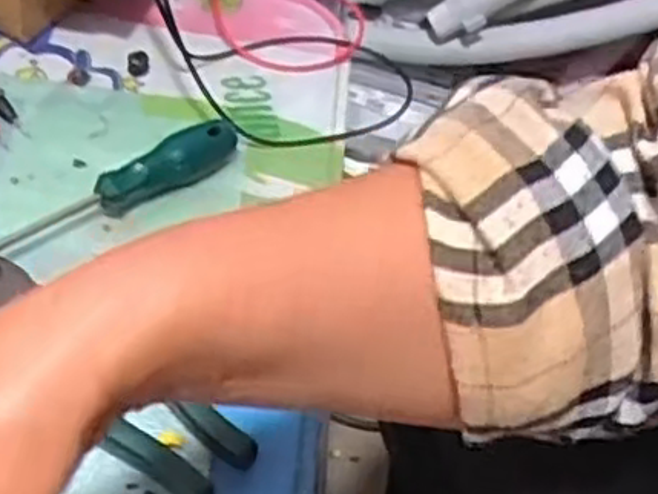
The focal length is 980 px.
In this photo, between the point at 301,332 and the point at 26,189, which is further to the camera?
the point at 26,189

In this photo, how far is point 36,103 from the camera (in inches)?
23.91

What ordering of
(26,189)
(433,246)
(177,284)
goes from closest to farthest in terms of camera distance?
(177,284)
(433,246)
(26,189)

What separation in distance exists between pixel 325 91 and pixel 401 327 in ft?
1.302

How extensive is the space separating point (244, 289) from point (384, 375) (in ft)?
0.181

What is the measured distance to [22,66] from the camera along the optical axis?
628mm

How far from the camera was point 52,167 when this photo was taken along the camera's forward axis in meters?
0.580

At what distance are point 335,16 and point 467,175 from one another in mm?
451

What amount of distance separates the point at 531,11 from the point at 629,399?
2.037 ft

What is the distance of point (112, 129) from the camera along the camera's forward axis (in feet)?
2.010

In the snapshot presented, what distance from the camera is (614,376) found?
1.005ft

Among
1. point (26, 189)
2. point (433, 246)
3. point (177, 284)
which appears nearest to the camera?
point (177, 284)

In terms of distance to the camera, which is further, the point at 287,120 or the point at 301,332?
the point at 287,120

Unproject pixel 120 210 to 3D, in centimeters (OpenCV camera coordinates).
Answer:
(-12.1, -2.1, 55.9)

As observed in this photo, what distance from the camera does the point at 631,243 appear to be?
29.0 cm

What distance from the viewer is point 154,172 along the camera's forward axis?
22.14 inches

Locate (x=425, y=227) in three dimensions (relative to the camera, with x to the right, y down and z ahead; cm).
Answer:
(2.7, -0.6, 28.9)

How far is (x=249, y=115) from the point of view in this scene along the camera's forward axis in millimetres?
638

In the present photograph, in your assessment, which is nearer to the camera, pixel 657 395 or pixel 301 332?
pixel 301 332

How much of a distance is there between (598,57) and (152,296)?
72.7cm

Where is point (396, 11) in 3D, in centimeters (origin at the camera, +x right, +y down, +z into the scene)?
(6.1, -22.0, 93.5)

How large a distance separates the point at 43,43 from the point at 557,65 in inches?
18.54

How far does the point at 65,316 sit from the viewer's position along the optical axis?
248 millimetres
